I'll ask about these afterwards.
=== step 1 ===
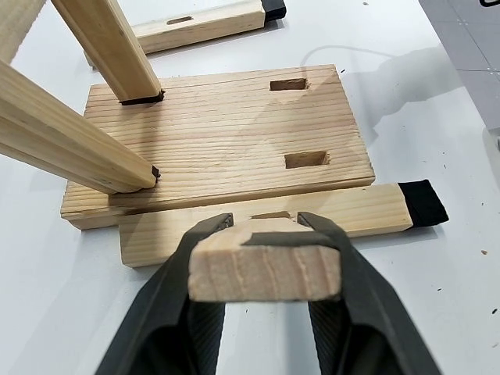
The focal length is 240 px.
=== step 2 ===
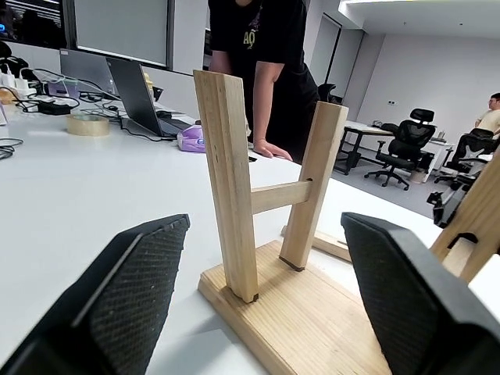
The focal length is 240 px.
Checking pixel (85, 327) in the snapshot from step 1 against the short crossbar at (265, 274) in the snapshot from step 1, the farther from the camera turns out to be pixel (85, 327) in the snapshot from step 1.
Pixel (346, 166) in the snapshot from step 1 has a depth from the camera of 18.2 centimetres.
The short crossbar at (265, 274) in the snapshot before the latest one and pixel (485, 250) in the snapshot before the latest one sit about 20.6 centimetres from each other.
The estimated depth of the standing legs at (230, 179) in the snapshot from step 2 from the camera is 18.0 centimetres.
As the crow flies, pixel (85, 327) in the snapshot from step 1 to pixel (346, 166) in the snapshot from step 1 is 21.3 centimetres.
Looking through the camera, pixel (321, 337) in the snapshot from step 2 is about 22.6 centimetres away.
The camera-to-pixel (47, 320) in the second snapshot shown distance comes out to 4.5 centimetres.
